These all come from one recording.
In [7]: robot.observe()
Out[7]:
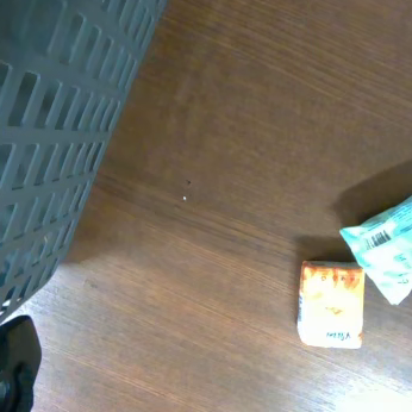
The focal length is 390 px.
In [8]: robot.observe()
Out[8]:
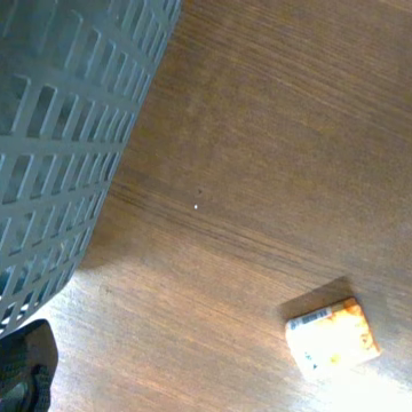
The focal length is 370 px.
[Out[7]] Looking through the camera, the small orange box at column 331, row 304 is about 34.5 cm away.
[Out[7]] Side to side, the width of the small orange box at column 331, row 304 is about 5.8 cm.
